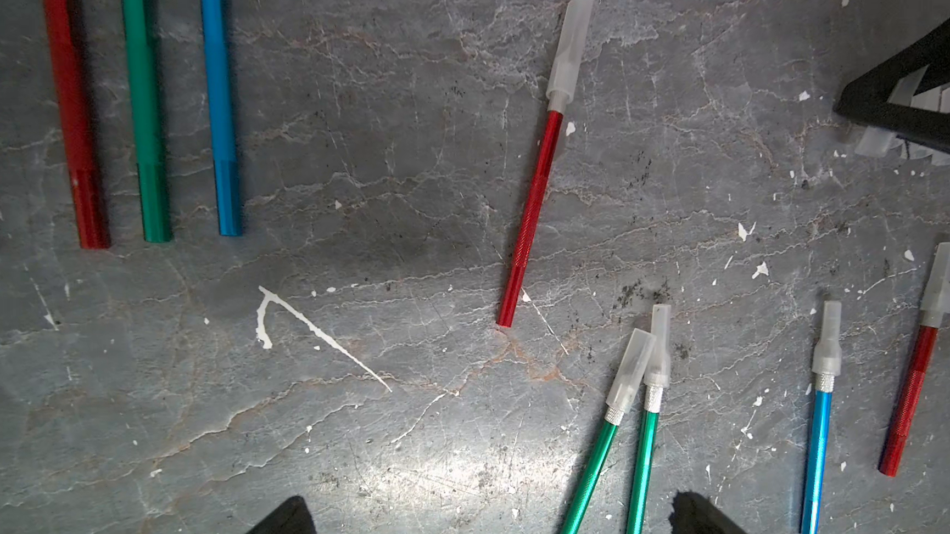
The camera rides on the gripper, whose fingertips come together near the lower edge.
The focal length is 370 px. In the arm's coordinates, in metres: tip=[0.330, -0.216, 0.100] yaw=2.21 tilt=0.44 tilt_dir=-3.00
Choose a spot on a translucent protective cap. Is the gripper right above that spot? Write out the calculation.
Translucent protective cap: at (566, 67)
Going straight down, the gripper lands at: (455, 410)
Gap right in the image ≈ 0.049 m
Gap up in the image ≈ 0.147 m
Image right, in the arm's axes = (cos(yaw), sin(yaw)) = (cos(2.21), sin(2.21)) = (-0.597, 0.803)
Image up, in the arm's axes = (-sin(yaw), cos(yaw)) = (-0.803, -0.597)
Move = gap right × image right + gap up × image up = 0.049 × (-0.597, 0.803) + 0.147 × (-0.803, -0.597) = (-0.147, -0.048) m
New position = tip + move = (0.330, -0.216) + (-0.147, -0.048) = (0.183, -0.264) m
Distance to move = √((-0.147)² + (-0.048)²) = 0.155 m
Lined up (within 0.02 m)? 0.155 ≥ 0.02, so no
